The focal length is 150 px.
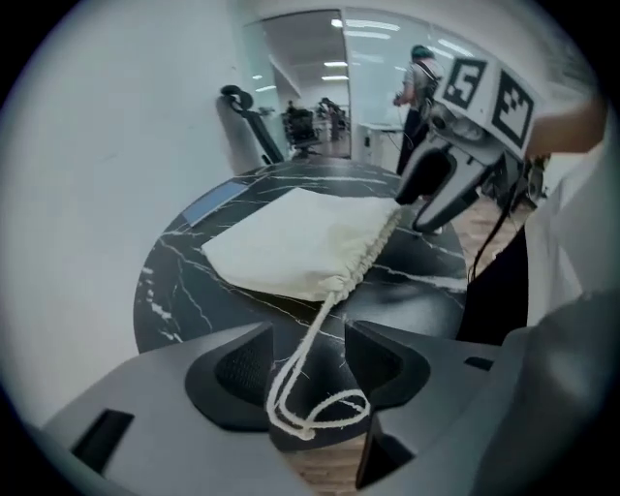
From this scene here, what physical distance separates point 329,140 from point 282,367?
4.925 m

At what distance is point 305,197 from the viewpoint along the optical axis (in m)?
0.336

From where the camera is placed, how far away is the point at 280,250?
22.9 centimetres

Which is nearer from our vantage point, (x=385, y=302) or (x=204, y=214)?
(x=385, y=302)

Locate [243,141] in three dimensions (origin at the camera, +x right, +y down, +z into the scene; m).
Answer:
(-0.467, -0.778, 0.862)

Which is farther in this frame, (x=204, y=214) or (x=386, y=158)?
(x=386, y=158)

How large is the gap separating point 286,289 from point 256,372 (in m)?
0.120

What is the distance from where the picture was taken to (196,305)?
187mm

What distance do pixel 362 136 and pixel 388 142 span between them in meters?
0.319

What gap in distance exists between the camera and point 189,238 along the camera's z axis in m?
0.309

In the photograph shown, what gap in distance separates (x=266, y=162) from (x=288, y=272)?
0.999 m

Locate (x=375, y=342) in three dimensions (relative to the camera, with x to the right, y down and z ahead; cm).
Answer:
(3.3, 4.6, 6.0)

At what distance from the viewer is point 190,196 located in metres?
0.482

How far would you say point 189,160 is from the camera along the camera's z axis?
17.82 inches

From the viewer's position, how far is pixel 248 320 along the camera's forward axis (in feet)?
0.551

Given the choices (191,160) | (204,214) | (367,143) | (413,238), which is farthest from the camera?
(367,143)

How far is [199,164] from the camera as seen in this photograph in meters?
0.510

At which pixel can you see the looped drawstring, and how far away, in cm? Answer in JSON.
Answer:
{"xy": [289, 379], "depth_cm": 12.0}
